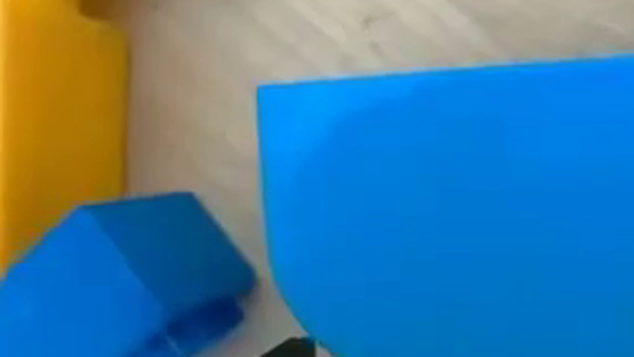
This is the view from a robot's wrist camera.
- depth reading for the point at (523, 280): 7 centimeters
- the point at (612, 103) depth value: 7 centimeters
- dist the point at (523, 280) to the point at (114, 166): 8 centimeters
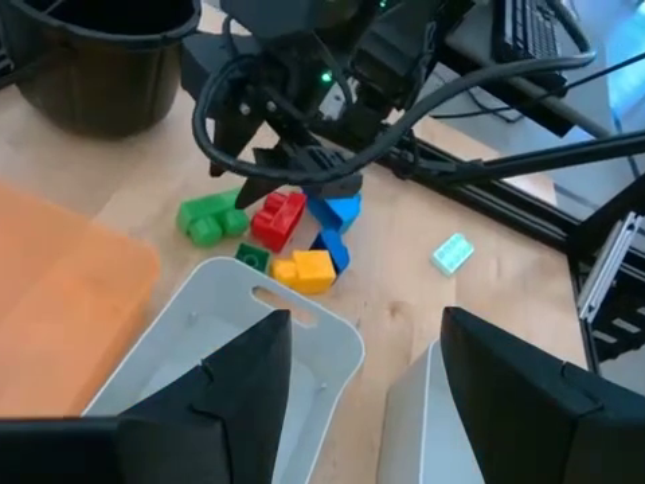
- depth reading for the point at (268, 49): 29 centimeters
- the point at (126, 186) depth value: 43 centimeters
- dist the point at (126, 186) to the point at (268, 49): 22 centimeters
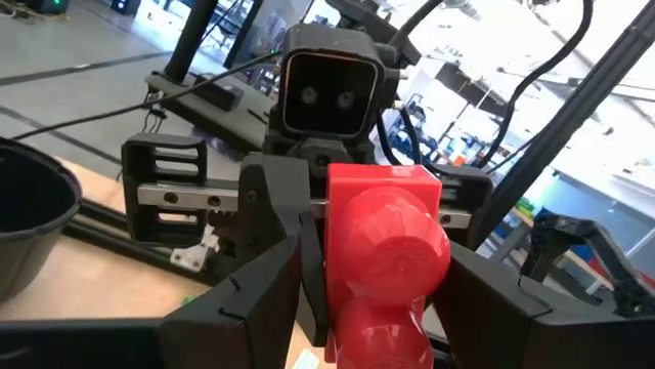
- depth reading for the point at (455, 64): 445 centimeters
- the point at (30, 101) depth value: 209 centimeters
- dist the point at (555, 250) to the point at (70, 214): 81 centimeters
